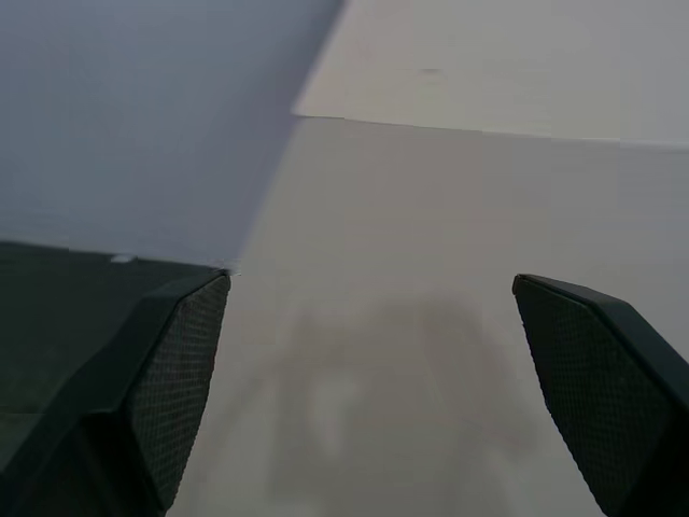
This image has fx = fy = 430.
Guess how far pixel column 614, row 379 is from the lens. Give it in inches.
~2.7in.
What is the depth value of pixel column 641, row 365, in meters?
~0.064m.
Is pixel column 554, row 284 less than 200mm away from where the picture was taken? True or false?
True.
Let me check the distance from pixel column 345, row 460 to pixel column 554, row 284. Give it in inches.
~4.6in.
